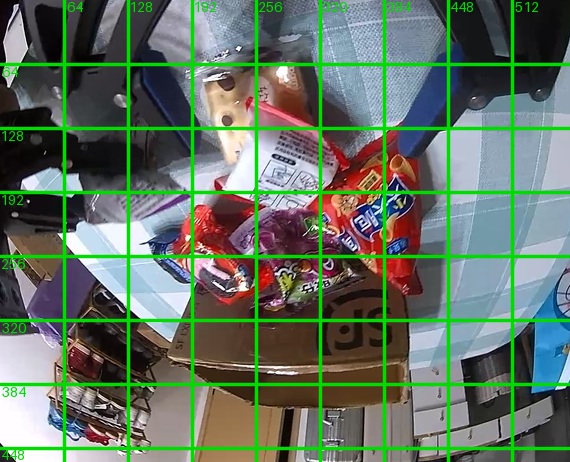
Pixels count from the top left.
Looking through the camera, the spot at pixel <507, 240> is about 23 centimeters away.
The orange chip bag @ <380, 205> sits 17 centimeters from the camera.
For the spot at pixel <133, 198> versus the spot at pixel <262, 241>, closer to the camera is the spot at pixel <133, 198>.
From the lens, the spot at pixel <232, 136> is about 17 centimeters away.
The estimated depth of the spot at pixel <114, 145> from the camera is 12 centimeters.
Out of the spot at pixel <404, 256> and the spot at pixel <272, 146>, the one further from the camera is the spot at pixel <404, 256>.
